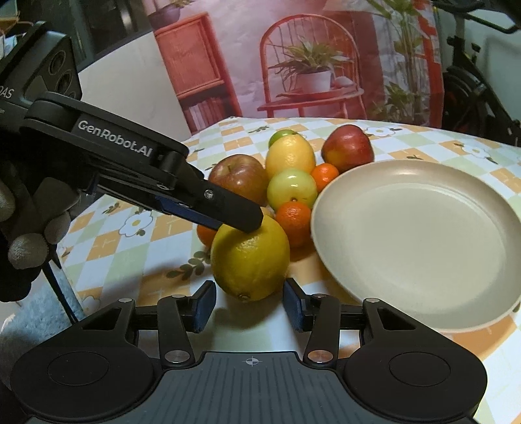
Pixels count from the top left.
Question: I'd like to know the width of the lemon near [250, 264]. Give it in mm.
Answer: 46

